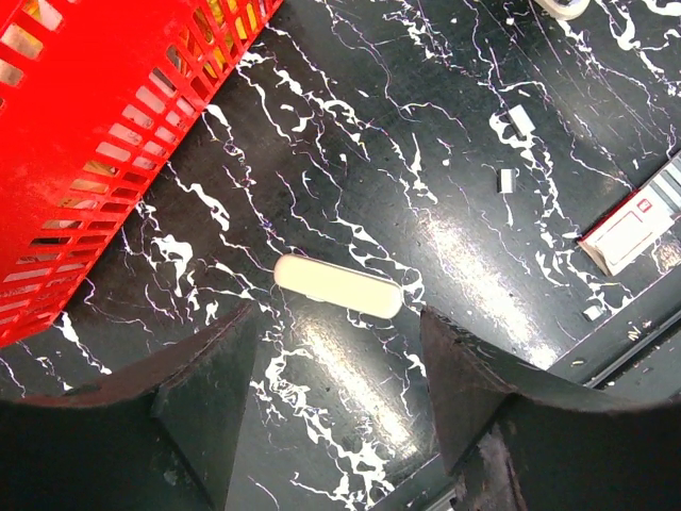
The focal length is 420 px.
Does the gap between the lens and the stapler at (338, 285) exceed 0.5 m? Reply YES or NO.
NO.
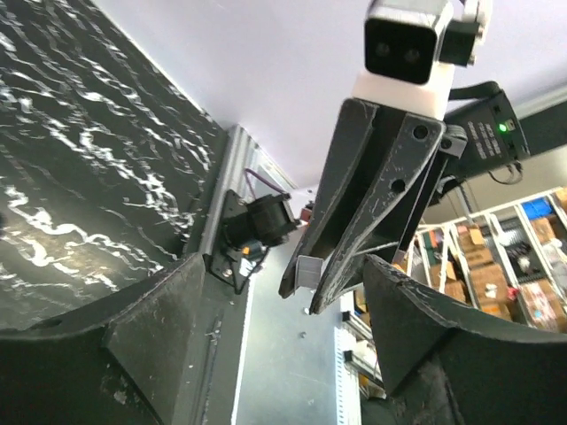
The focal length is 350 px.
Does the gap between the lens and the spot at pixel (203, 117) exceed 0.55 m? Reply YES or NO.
YES.
